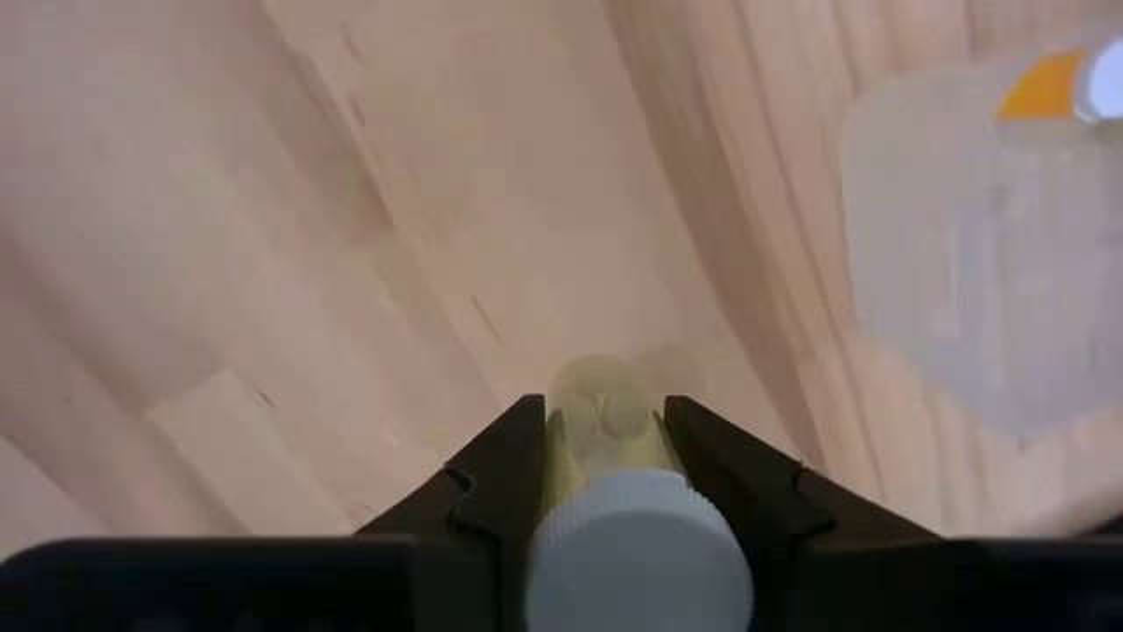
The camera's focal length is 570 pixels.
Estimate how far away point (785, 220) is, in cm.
25.9
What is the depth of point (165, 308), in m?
0.229
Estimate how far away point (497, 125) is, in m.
0.225
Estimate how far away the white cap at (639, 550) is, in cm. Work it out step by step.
Real span ≈ 2.3 cm
Edges: (532, 550), (739, 550)
Span in pixels = 739 − 532 = 207 px
Depth = focal length × real span / span in pixels = 570 × 2.3 / 207 = 6.3 cm
